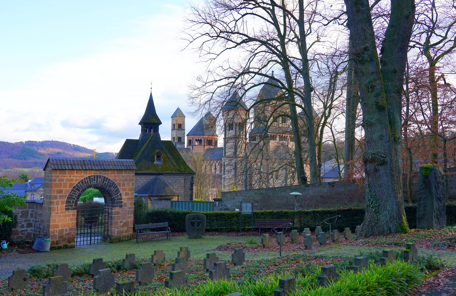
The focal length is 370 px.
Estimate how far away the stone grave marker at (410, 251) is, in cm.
655.5
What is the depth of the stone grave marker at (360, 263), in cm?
569.1
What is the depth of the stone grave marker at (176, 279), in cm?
562.9
